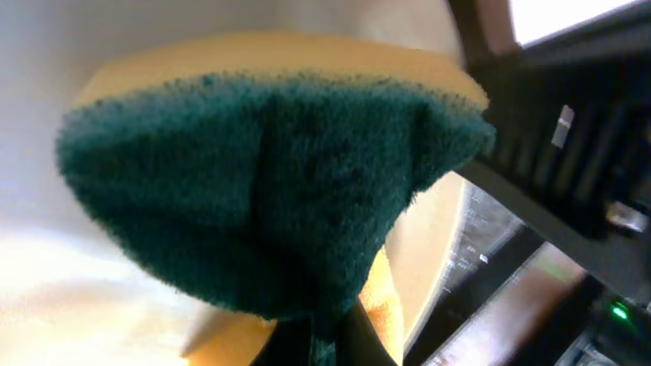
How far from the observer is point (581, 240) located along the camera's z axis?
8.5cm

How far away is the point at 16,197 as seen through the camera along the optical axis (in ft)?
0.220

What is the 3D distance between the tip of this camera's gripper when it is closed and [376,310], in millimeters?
20

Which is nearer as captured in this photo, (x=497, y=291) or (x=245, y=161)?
(x=245, y=161)

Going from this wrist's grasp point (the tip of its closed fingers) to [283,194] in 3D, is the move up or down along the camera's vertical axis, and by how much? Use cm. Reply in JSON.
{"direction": "up", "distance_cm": 3.1}

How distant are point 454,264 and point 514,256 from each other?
0.055 metres

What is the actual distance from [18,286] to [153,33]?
0.063 meters

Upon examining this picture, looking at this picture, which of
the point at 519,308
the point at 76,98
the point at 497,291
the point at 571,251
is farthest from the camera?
the point at 519,308

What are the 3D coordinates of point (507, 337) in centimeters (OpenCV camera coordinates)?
(14.5, 12.3, 26.2)

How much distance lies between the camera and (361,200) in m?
0.070

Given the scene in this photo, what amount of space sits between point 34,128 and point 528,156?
0.116 m

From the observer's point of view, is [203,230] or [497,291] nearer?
[203,230]

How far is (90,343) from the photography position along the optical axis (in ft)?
0.280

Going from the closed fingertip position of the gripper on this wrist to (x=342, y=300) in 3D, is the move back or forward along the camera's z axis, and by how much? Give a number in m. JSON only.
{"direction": "back", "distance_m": 0.020}

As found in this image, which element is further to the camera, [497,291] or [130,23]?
[497,291]

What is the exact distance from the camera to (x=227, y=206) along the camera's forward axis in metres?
0.070

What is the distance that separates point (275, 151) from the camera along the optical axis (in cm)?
6.6

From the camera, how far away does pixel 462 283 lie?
18.2 centimetres

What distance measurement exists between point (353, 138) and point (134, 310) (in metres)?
0.076

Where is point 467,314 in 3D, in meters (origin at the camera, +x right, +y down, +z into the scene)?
(0.079, 0.074, 0.184)

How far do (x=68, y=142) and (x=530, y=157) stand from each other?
0.108m

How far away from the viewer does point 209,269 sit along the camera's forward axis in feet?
0.237

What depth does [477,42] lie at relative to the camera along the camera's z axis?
122 mm

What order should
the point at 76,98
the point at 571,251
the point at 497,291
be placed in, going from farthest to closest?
1. the point at 497,291
2. the point at 571,251
3. the point at 76,98

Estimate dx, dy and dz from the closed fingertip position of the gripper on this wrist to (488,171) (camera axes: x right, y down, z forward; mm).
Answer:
(48, -37, 1)

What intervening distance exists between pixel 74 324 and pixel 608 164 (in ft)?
0.450

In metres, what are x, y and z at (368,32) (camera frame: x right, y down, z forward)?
(0.013, -0.045, 0.098)
